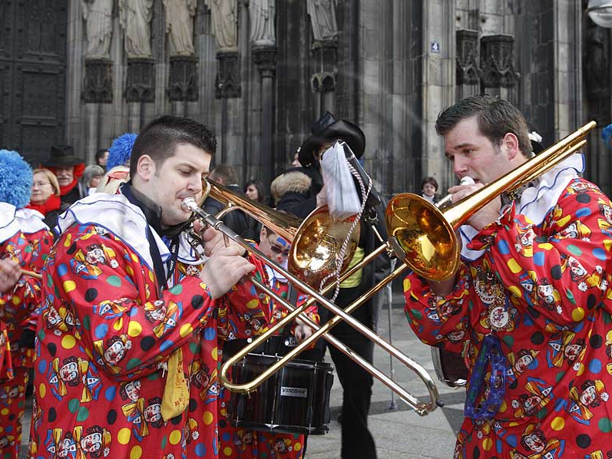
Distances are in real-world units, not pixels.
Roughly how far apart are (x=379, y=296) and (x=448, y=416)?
1.41m

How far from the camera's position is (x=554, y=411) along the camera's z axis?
2.22 metres

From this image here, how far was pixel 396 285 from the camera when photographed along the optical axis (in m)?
11.4

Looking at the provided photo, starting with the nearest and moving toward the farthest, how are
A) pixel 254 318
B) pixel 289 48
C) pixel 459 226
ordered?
pixel 459 226 → pixel 254 318 → pixel 289 48

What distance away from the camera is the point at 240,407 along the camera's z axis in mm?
3192

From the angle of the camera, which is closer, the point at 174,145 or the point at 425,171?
the point at 174,145

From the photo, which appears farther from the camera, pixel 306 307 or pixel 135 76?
pixel 135 76

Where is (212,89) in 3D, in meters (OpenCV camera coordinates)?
(-1.83, -2.74, 14.36)

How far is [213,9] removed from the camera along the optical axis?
14.0m

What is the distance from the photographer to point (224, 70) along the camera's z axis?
14082 millimetres

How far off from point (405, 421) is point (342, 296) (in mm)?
1457

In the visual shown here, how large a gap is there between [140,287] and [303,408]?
1.25m

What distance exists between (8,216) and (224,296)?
155 centimetres

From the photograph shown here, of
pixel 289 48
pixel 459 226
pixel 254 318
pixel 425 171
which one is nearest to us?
pixel 459 226

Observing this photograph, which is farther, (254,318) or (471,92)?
(471,92)

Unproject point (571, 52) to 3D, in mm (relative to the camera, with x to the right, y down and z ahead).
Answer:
(4674, -3116, 13101)

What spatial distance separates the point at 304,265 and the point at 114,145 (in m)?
1.47

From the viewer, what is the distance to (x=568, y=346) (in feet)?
7.33

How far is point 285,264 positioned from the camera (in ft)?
13.2

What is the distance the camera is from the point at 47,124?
14520 millimetres

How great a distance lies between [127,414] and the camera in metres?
2.14

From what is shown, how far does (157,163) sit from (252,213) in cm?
64

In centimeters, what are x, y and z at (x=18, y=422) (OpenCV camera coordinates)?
(-172, 116, 438)
